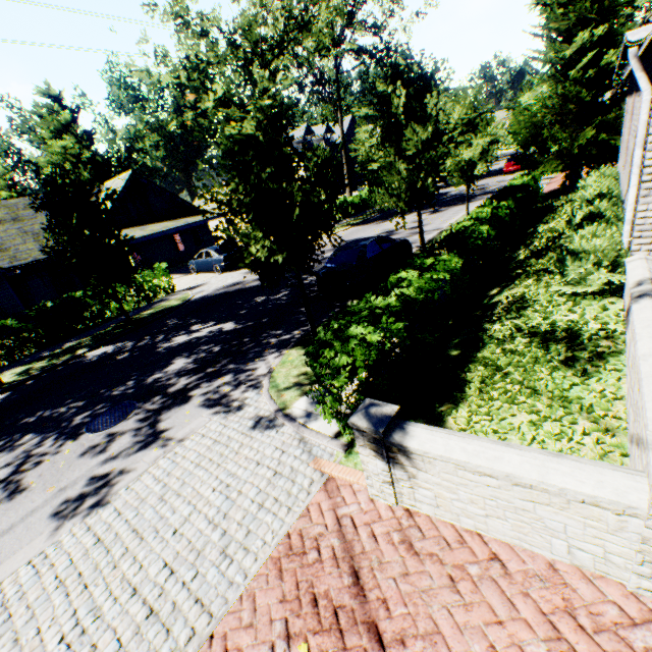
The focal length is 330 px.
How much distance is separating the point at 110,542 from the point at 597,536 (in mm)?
5875

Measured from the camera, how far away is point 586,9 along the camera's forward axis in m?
13.9

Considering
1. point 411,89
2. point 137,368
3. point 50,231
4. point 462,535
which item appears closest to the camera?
point 462,535

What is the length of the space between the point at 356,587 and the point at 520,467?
6.91 ft

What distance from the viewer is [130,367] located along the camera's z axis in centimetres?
1053

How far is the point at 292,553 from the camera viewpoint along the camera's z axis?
13.1 feet

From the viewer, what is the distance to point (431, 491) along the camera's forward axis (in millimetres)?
3619

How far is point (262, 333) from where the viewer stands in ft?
34.8

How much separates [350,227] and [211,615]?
2541cm

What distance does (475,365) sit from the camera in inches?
229

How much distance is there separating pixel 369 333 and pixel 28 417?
10062mm

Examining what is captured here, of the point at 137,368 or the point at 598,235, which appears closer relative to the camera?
the point at 598,235

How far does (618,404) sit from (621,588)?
7.64 feet

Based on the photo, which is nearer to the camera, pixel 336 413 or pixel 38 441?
pixel 336 413

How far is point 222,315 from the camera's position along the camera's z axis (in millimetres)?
13250

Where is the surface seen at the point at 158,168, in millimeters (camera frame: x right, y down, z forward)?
(-40161, -37720, 78125)

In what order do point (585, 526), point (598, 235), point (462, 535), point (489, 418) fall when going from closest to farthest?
point (585, 526) → point (462, 535) → point (489, 418) → point (598, 235)

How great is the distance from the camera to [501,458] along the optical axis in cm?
293

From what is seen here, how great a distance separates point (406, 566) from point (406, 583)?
154 mm

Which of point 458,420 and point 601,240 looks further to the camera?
point 601,240

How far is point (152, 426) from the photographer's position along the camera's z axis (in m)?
7.20

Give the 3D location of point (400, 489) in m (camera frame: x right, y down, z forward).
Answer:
(0.90, 1.97, 3.94)

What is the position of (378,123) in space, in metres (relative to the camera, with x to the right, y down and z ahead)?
(2.04, -7.87, 12.69)
